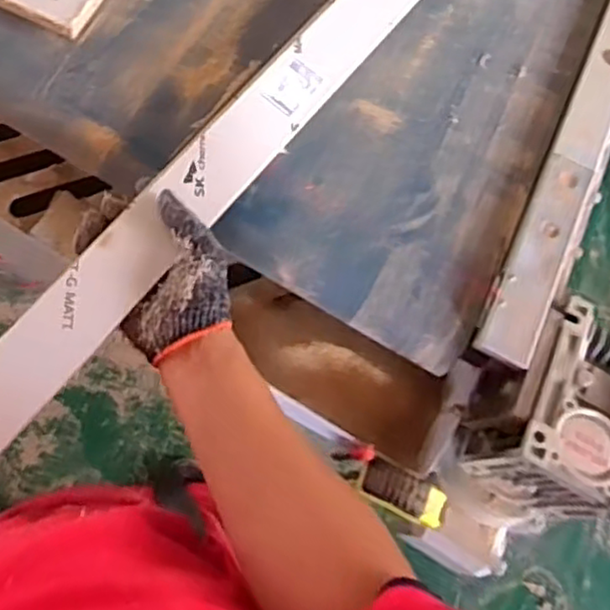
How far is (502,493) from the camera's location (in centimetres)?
72.0

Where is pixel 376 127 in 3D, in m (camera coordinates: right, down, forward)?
(0.070, -0.180, 0.670)

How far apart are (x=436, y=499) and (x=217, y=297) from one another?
0.918 ft

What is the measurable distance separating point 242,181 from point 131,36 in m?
0.22

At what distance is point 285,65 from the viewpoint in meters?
0.61

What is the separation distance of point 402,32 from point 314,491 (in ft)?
1.56

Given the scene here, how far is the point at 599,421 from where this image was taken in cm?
62.3

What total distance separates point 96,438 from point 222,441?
3.688 ft

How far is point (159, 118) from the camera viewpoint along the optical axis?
0.63 metres

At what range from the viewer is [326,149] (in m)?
0.65

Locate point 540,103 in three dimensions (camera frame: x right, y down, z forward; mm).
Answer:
(240, -214, 721)

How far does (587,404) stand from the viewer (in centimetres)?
62.8

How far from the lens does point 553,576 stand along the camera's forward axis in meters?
1.66

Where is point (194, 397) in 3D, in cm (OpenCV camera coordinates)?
(-8.6, 6.5, 51.9)

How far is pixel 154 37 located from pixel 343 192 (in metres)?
0.26

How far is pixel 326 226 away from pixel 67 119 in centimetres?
27.3

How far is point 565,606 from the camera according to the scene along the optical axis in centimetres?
166.6

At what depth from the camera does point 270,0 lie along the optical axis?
0.69 metres
